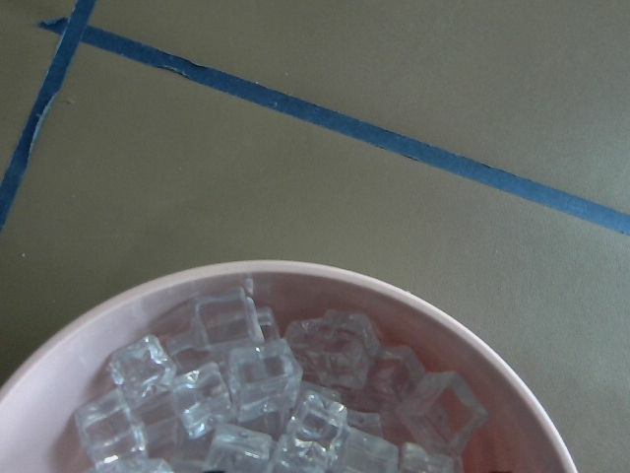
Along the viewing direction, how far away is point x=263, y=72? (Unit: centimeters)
about 24.2 centimeters
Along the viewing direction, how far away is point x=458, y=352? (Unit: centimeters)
about 15.2 centimeters
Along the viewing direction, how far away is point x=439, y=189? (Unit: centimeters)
about 23.9 centimeters
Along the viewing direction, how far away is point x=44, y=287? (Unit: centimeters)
about 23.5 centimeters
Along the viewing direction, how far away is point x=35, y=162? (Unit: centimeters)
about 23.8 centimeters
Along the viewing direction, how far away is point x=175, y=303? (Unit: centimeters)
about 16.7 centimeters
